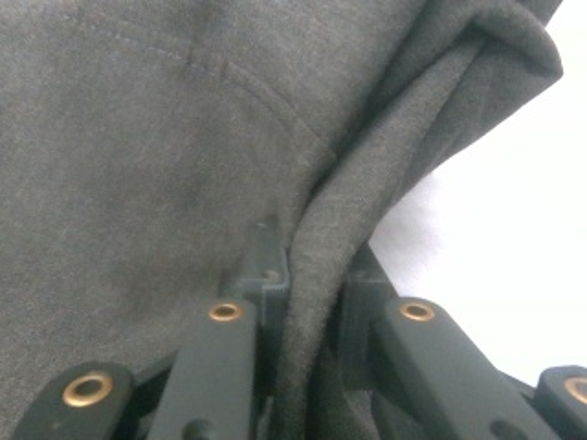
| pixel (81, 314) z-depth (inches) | 4.3 |
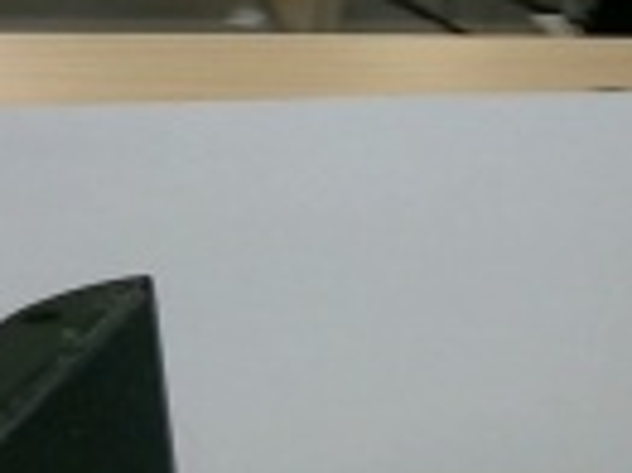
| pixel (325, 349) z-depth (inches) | 13.7 |
